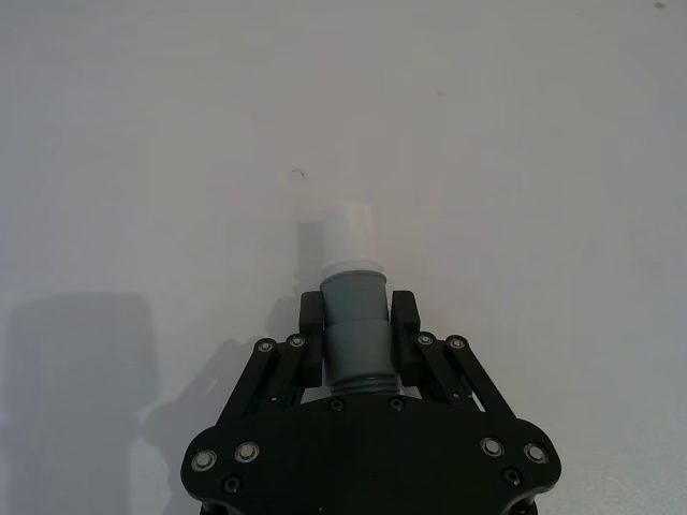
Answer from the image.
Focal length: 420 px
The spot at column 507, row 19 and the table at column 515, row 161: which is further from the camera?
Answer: spot at column 507, row 19
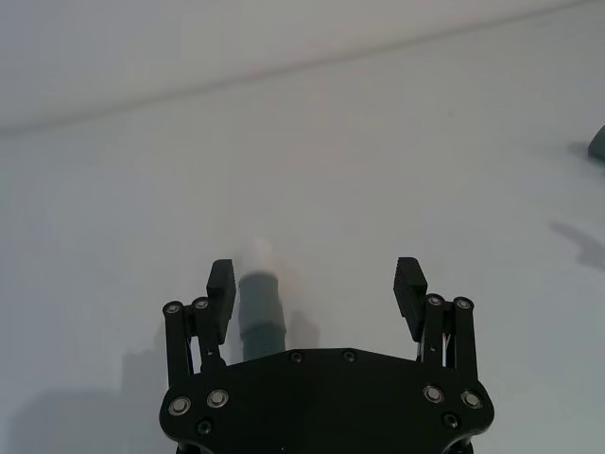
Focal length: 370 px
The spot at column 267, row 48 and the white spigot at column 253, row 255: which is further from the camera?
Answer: spot at column 267, row 48
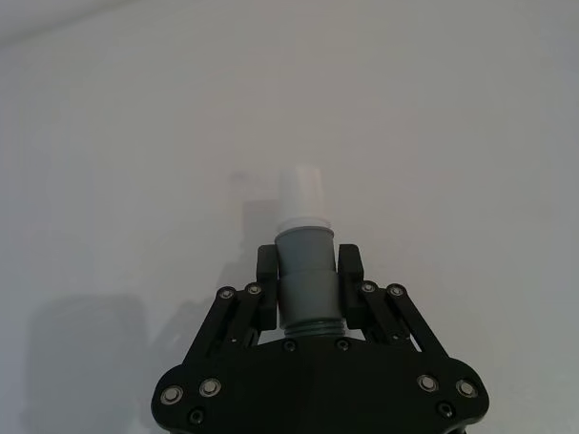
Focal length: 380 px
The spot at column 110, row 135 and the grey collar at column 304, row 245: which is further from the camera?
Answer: spot at column 110, row 135
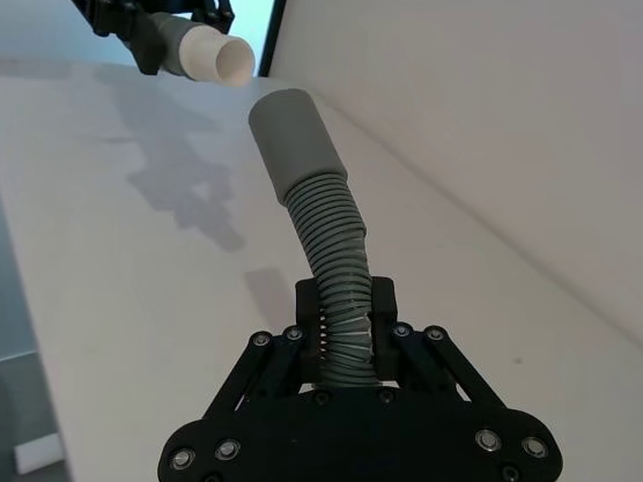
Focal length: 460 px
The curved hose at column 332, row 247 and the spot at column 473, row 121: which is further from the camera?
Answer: spot at column 473, row 121
